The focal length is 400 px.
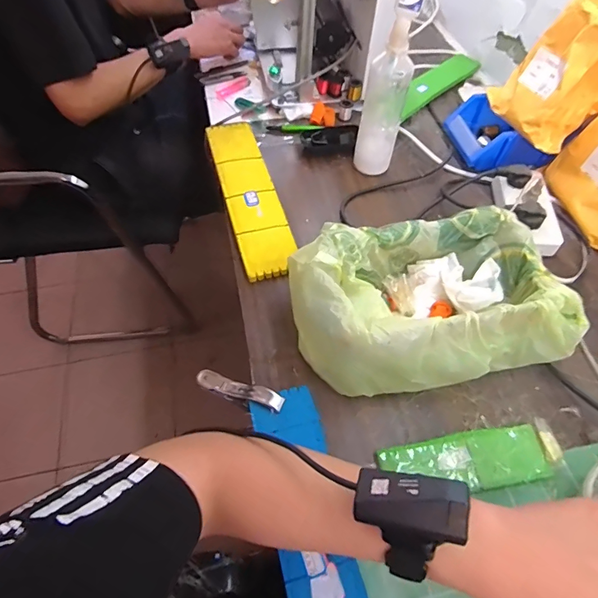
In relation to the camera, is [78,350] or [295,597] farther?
[78,350]

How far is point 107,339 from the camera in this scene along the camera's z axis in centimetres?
122.1

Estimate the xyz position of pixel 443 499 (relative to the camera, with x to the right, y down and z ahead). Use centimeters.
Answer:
(8.7, 12.1, 24.3)

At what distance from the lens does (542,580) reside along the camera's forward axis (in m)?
0.255

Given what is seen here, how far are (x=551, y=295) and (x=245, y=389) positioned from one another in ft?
1.146

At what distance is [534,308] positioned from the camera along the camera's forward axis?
1.413 ft

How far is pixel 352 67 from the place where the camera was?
0.768m

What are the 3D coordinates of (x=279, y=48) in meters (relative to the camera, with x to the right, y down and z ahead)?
(-0.040, -0.521, 0.834)

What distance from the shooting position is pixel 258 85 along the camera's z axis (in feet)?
2.694

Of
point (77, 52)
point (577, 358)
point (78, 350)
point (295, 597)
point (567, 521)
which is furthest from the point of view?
point (78, 350)

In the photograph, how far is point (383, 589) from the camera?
371mm

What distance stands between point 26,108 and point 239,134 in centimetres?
49.5

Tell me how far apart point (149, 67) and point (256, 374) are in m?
0.588

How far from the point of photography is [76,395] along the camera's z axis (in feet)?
3.906

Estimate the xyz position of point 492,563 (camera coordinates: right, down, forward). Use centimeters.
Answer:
(12.3, 16.9, 25.6)

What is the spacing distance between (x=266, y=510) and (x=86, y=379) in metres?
1.100

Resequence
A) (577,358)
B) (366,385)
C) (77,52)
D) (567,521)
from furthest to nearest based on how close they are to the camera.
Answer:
(77,52) > (577,358) > (366,385) > (567,521)

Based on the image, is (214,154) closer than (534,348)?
No

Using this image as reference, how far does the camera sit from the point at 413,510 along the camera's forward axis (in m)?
0.249

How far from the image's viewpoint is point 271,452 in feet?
1.021

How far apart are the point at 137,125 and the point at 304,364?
747mm

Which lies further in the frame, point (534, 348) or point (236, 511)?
point (534, 348)

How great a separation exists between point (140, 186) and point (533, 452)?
0.863m
